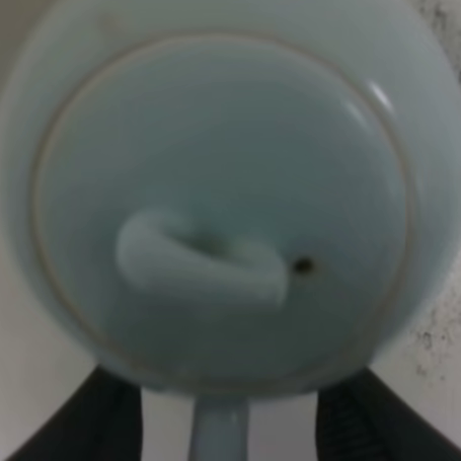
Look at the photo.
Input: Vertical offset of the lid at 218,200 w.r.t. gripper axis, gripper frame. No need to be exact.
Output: up 5cm
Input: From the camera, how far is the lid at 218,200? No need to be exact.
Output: roughly 7cm
